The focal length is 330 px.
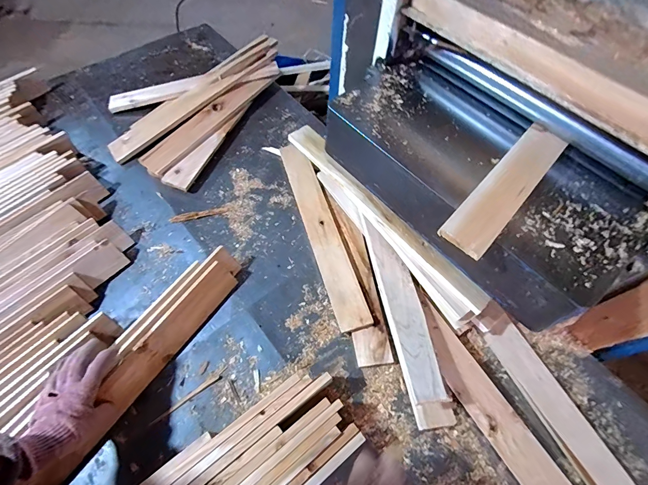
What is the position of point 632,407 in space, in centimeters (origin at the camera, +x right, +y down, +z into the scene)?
(57.0, 30.7, 61.1)

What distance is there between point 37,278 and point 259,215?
1.498 ft

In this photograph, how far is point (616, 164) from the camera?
538 mm

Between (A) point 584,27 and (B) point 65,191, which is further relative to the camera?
(B) point 65,191

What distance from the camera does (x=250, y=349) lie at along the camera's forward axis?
0.647 meters

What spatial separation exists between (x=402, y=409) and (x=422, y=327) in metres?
0.154

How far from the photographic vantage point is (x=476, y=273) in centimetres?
56.1

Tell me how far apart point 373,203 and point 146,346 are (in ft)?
1.667

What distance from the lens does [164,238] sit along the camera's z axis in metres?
0.759

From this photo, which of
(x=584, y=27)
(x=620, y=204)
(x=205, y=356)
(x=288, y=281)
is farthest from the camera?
(x=288, y=281)

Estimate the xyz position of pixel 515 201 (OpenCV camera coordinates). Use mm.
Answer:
(293, -62, 504)

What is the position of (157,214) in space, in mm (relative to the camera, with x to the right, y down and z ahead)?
(-402, -68, 798)

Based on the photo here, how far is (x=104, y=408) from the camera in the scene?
547mm

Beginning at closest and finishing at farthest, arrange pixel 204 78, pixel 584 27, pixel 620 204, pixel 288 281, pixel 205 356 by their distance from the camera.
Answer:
pixel 584 27 < pixel 620 204 < pixel 205 356 < pixel 288 281 < pixel 204 78

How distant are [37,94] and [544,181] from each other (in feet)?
4.293

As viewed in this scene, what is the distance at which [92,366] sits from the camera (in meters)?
0.523

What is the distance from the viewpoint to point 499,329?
65.6cm

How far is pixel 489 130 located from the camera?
0.597m

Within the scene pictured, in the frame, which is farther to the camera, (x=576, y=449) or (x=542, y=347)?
(x=542, y=347)

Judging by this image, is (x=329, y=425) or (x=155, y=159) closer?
(x=329, y=425)

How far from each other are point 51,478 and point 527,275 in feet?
2.571

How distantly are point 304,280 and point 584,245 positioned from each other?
494mm

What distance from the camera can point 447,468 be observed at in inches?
22.04
